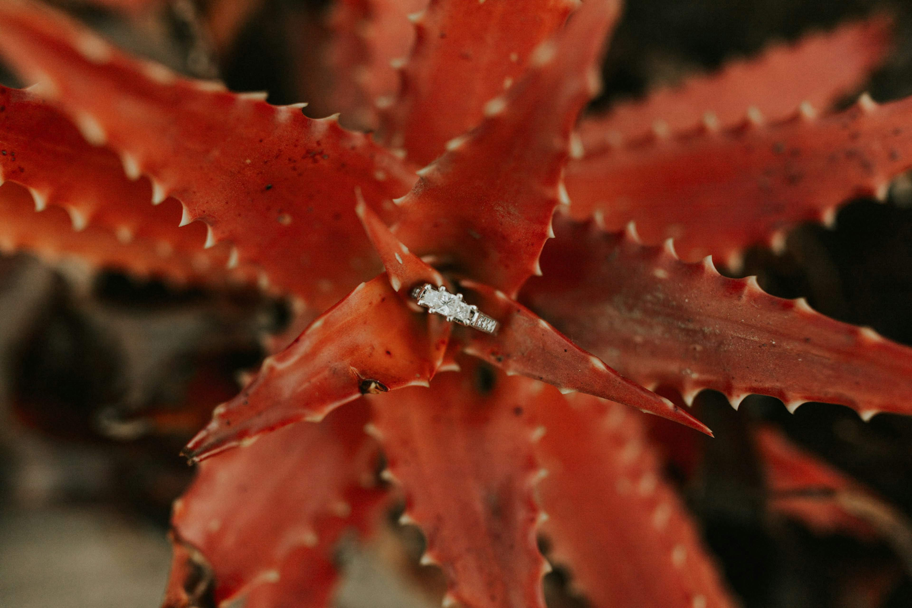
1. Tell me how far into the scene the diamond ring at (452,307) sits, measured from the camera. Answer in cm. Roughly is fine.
15
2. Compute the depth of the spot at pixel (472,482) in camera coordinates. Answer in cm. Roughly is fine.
17
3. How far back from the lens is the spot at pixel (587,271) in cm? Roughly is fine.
17
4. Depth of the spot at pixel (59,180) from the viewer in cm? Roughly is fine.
17
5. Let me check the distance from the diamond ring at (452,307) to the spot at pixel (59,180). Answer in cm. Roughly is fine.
10
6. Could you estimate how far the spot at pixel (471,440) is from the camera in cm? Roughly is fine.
17
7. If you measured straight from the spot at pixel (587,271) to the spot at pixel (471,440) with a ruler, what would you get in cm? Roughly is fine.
5
